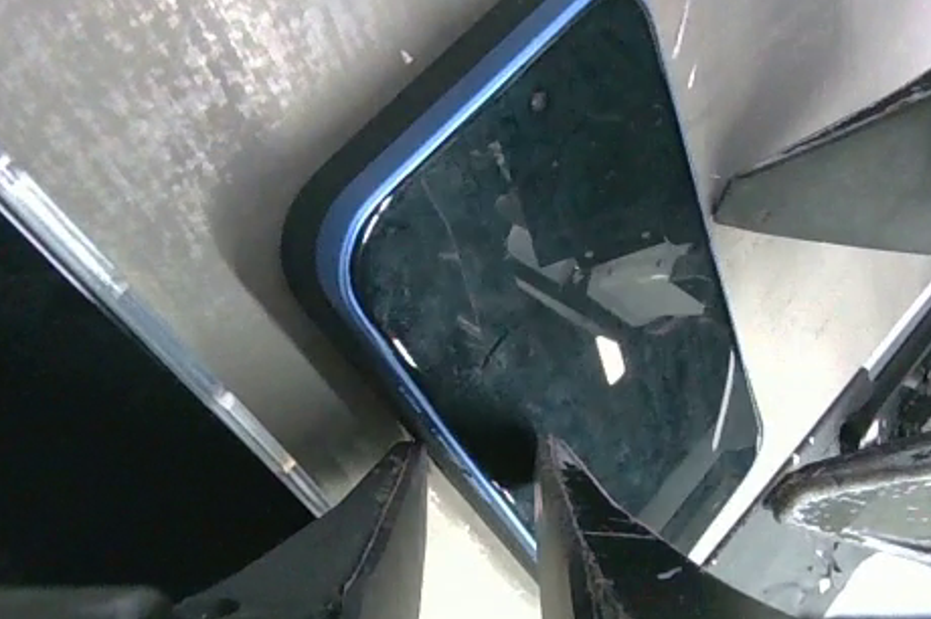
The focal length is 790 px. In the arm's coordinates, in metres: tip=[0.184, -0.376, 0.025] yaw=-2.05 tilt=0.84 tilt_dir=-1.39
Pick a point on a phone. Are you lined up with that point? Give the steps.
Phone: pixel (498, 245)
Where the gripper would land if lowered vertically: (476, 459)
Gap right in the picture: about -0.002 m
Gap up in the picture: about 0.043 m
Picture right, in the arm's axes = (cos(yaw), sin(yaw)) = (cos(-2.05), sin(-2.05)) = (-0.461, -0.887)
Picture up, in the arm's axes = (-sin(yaw), cos(yaw)) = (0.887, -0.461)
Move = gap right * picture right + gap up * picture up = -0.002 * (-0.461, -0.887) + 0.043 * (0.887, -0.461) = (0.039, -0.018) m
Goal = tip + move = (0.184, -0.376) + (0.039, -0.018) = (0.223, -0.394) m
Length of the move = sqrt(0.039^2 + (-0.018)^2) = 0.043 m
Lined up (within 0.02 m)? 0.043 >= 0.02, so no
